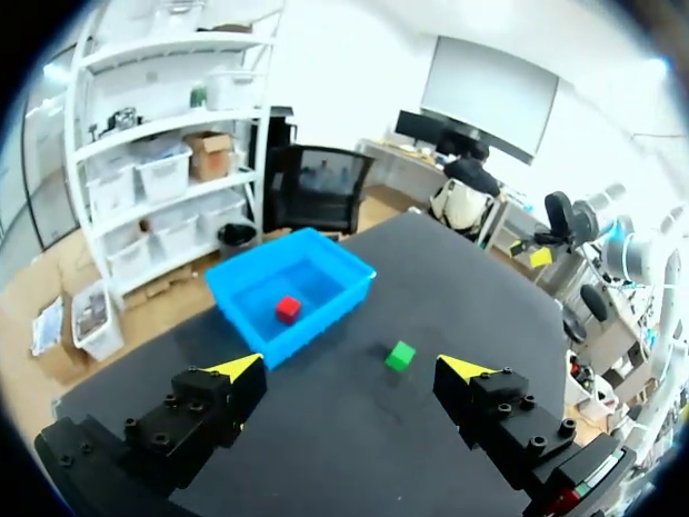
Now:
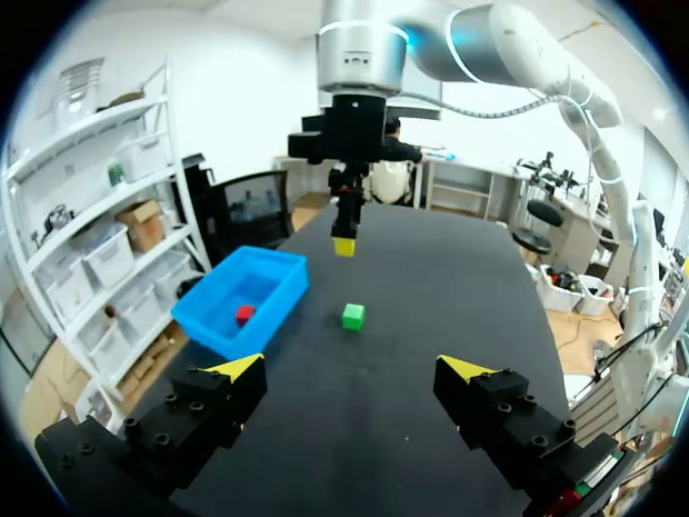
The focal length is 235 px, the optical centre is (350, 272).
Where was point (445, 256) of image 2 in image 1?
[502, 319]
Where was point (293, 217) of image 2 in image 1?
[362, 206]
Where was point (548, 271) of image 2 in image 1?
[572, 359]
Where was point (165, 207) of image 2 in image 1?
[237, 146]
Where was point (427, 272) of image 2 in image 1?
[481, 331]
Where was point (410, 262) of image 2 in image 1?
[469, 313]
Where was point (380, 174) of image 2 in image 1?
[458, 197]
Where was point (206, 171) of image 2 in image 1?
[290, 126]
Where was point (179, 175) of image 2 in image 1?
[263, 120]
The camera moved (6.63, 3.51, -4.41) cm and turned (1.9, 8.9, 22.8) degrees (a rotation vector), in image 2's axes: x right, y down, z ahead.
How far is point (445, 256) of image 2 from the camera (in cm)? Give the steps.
Same point in image 1: (502, 319)
Lens distortion: too large to triangulate
Depth by eye ≈ 57.5 cm
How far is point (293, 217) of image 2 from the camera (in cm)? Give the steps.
Same point in image 1: (362, 206)
Lens distortion: small
With the camera's turn undone = (362, 206) rotated by (-1.9, -8.9, -22.8) degrees = (301, 221)
Disparity in x = 301 - 293 = 8 px, too small to triangulate
Depth by eye ≈ 268.8 cm
